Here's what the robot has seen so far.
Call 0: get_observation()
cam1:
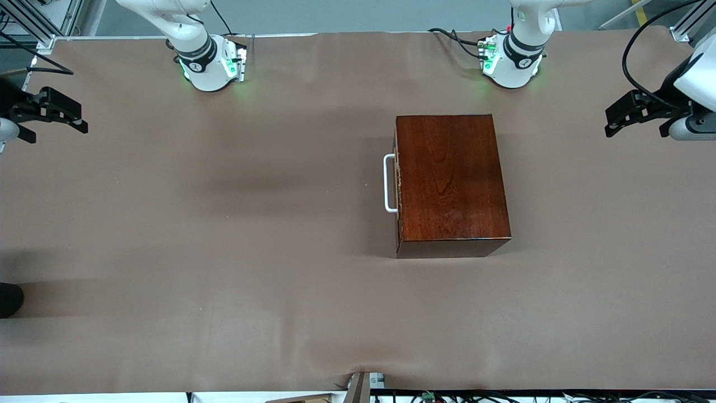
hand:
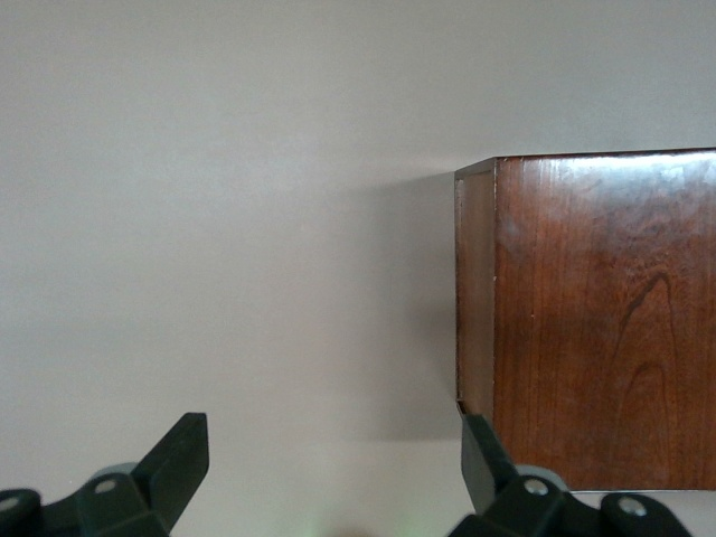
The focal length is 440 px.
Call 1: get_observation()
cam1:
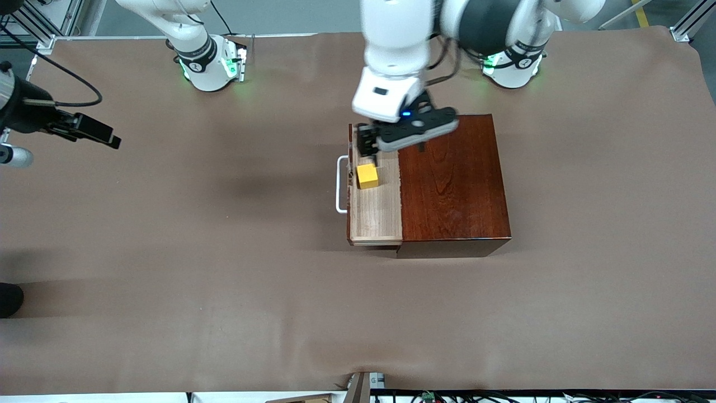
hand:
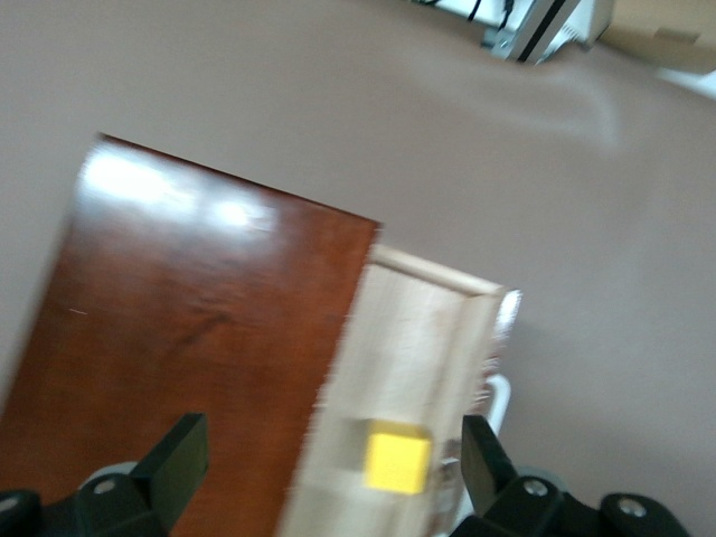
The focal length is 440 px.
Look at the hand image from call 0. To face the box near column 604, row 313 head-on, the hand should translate 24.4 cm right and 0.1 cm up.
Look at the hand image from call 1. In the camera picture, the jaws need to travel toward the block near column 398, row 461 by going down.
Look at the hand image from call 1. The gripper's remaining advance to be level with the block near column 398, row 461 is 21.2 cm.
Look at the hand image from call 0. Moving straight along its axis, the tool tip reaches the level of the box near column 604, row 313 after 25.2 cm.
